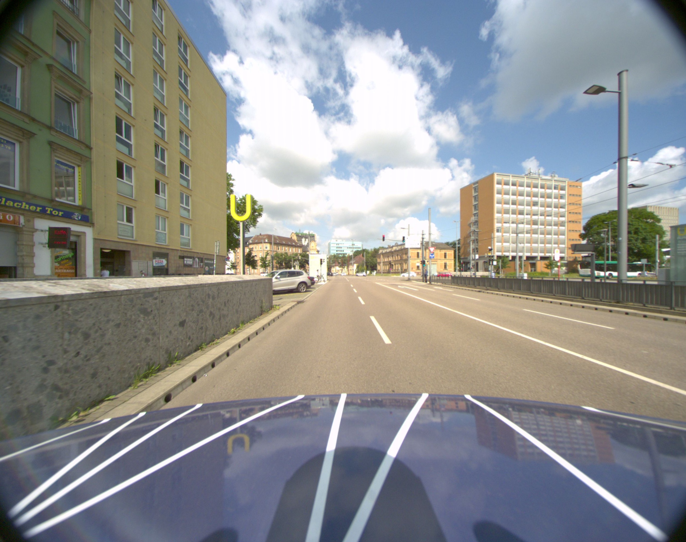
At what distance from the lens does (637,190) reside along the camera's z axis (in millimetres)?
9273

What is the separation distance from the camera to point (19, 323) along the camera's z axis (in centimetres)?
202

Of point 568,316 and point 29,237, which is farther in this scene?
point 29,237

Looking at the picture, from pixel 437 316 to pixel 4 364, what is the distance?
8.80 m

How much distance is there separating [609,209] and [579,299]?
97102 millimetres

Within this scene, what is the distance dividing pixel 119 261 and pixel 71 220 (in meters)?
4.42

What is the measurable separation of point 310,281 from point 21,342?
611 inches

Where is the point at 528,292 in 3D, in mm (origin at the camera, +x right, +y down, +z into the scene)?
(10481, 1075, 13746)

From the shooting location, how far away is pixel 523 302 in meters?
12.6

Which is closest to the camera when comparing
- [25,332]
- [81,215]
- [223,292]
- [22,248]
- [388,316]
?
[25,332]

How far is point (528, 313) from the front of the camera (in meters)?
9.05

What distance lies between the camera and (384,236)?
31950 mm

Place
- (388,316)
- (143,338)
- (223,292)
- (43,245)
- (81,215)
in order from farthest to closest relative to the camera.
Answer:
(81,215) > (43,245) > (388,316) > (223,292) > (143,338)

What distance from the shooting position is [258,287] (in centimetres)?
776

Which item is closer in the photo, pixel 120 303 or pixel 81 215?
pixel 120 303

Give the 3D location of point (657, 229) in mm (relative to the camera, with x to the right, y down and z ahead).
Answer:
(85258, -12092, 65656)

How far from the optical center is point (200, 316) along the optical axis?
457 cm

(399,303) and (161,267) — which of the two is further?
(161,267)

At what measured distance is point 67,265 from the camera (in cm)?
1296

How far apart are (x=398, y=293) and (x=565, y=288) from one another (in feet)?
27.5

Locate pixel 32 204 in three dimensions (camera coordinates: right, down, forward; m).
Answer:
(-14.02, -3.13, 10.85)

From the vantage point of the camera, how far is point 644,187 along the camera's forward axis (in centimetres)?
915

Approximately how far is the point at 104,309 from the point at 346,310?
790 cm
